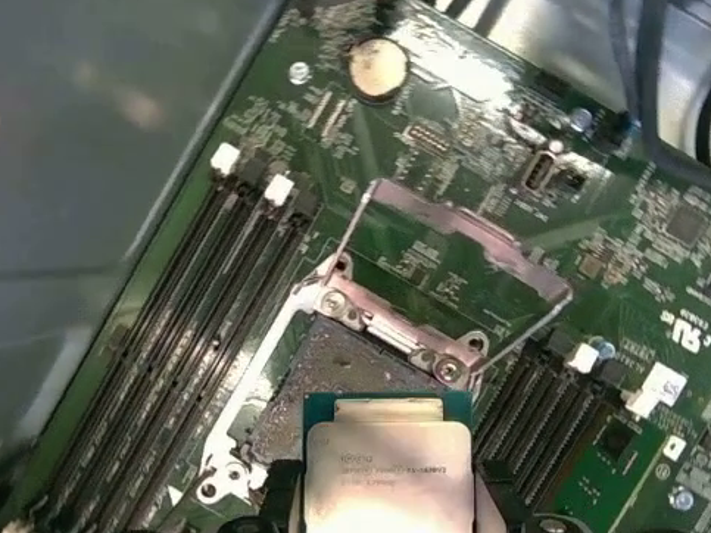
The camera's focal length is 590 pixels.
Q: How far does the point at [90, 262] sit from the point at [72, 270]? Give it in centimetres.
A: 0.9 cm
Q: How far does the point at [273, 305] sit from the point at [402, 404]?
A. 6.8 cm
B. 12.4 cm
A: A.
Q: How far does the point at [64, 281] sit from the point at [5, 454]?
A. 8.1 cm
B. 12.3 cm
C. 28.7 cm
D. 18.8 cm
A: A.
Q: Nearer to camera: the point at [64, 281], or the point at [573, 380]?
A. the point at [64, 281]
B. the point at [573, 380]
A: A.
Q: Can you tell if the point at [5, 454] is closer to the camera than the point at [72, 270]?
A. Yes
B. No
A: B.
